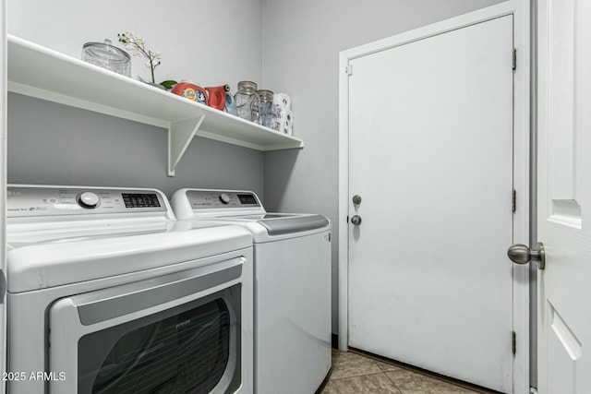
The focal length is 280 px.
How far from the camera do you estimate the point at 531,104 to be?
1.38 meters

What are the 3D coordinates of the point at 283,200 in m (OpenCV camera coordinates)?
(-0.09, 0.03, 2.21)

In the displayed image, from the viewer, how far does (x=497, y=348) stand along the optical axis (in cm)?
145

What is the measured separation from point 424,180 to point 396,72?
69 centimetres

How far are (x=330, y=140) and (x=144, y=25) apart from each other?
4.16 ft

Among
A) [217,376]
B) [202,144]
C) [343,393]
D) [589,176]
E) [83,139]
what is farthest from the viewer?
[202,144]

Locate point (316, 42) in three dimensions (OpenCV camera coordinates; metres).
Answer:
(0.15, -1.13, 2.05)

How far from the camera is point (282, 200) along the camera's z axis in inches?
87.4

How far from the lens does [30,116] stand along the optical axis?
3.63 ft

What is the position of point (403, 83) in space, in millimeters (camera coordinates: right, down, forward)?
(656, -692, 1708)

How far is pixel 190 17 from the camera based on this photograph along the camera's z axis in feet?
5.62

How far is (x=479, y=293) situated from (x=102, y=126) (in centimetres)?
208

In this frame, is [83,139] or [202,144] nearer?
[83,139]

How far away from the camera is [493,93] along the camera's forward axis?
1458 millimetres

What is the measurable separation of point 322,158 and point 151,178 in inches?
43.8

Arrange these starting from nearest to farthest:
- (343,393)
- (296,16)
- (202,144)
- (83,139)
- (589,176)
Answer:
(589,176) → (83,139) → (343,393) → (202,144) → (296,16)

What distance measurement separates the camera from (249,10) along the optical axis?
217 cm

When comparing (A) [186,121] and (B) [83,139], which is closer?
(B) [83,139]

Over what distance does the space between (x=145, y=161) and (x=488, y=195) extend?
5.99ft

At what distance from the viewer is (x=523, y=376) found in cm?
139

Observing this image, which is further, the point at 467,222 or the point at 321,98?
the point at 321,98

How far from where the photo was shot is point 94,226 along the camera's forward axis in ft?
3.49

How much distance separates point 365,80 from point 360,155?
1.61ft
